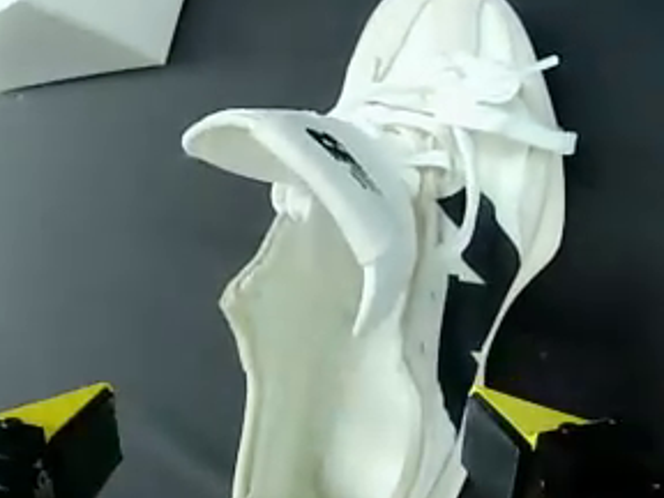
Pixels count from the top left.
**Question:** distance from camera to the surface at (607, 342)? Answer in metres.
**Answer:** 0.201m.

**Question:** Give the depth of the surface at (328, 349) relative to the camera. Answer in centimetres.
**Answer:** 17.9cm.

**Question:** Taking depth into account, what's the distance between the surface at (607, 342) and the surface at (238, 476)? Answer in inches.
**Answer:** 6.8in.

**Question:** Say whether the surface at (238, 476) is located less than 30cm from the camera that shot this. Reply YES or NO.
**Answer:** YES.

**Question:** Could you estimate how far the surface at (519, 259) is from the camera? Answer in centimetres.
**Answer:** 19.7cm.

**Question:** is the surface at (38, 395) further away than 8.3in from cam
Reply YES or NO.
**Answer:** YES.

